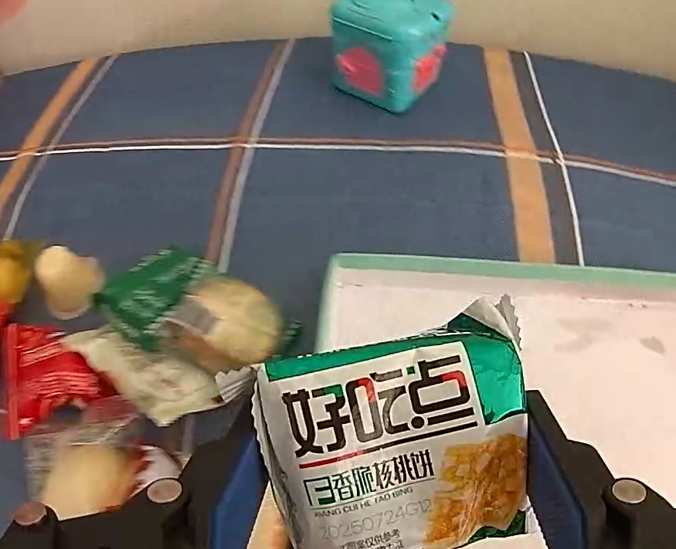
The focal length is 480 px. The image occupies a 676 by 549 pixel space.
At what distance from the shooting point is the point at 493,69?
401 millimetres

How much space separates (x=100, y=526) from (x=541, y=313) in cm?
26.4

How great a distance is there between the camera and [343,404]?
0.313 feet

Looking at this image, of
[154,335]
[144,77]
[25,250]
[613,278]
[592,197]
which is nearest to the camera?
[154,335]

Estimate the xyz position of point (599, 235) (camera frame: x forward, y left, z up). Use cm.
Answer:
(29.9, -18.4, 2.9)

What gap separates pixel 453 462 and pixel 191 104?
375 mm

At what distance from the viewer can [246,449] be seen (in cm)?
9.0

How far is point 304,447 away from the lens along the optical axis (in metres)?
0.093

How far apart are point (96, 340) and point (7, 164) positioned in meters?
0.269

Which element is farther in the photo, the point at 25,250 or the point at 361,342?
the point at 25,250

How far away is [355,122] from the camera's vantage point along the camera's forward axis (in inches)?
14.21

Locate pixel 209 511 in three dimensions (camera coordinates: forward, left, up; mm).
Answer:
(72, 23, -40)

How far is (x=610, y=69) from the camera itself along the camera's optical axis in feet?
1.365

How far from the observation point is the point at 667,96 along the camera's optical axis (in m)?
0.394

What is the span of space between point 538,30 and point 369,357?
46.5 centimetres

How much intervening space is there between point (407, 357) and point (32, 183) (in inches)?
15.24

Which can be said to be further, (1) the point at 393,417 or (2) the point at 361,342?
(2) the point at 361,342

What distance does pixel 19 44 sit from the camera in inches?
17.65

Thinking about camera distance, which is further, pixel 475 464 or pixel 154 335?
pixel 154 335

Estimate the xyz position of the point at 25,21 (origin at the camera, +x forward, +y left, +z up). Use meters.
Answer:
(0.426, 0.391, 0.304)

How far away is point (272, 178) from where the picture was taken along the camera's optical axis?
33.1cm

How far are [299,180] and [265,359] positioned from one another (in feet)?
0.464

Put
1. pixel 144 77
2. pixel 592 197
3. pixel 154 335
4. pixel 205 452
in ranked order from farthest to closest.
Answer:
pixel 144 77
pixel 592 197
pixel 154 335
pixel 205 452
